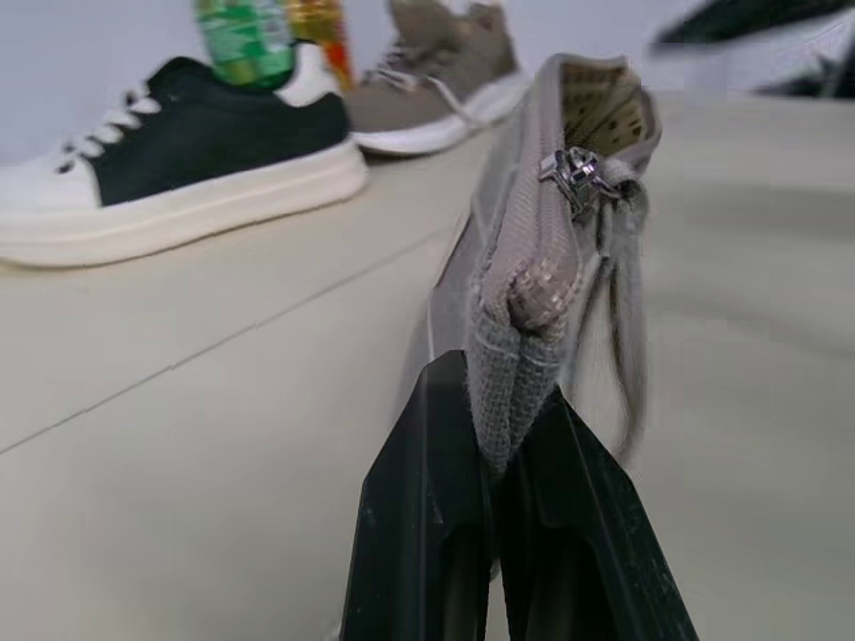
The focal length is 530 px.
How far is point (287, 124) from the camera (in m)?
0.362
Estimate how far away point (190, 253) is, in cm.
35.2
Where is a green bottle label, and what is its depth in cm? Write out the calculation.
Location: (247, 36)
Endpoints: (207, 42), (289, 42)
Size in pixels = 289 - 207 = 82 px
Real size ≈ 5.3 cm
Depth = focal length · real size / size in pixels = 530 · 5.3 / 82 = 34.3 cm
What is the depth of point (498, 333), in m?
0.061
